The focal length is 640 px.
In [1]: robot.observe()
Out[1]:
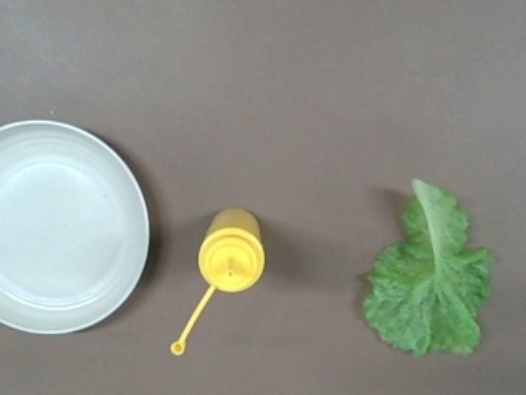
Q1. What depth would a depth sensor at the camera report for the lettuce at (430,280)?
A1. ~578 millimeters

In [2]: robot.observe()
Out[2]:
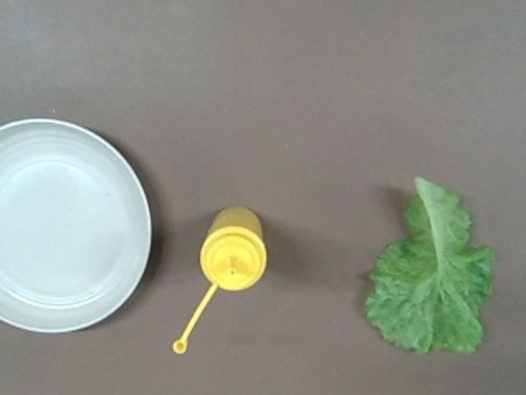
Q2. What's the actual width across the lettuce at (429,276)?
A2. ~106 millimeters

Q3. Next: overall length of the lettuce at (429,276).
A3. ~157 millimeters

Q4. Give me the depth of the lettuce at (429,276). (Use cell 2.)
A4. ~577 millimeters

